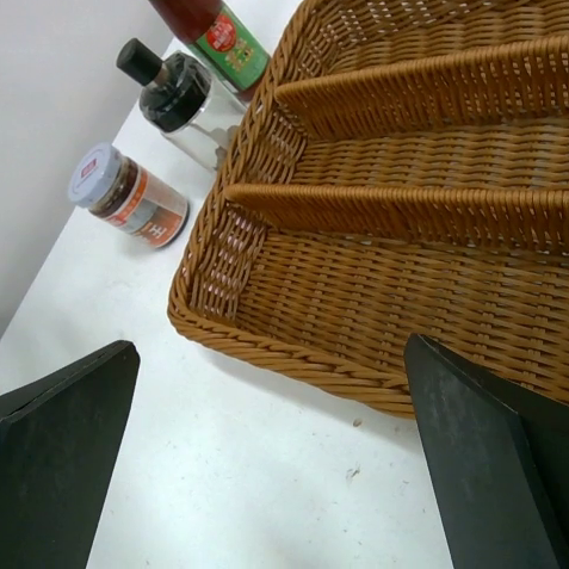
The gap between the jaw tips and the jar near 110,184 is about 30cm.
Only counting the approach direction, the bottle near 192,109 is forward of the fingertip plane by 25cm.
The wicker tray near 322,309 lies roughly 16cm from the fingertips.
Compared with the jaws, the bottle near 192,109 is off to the left.
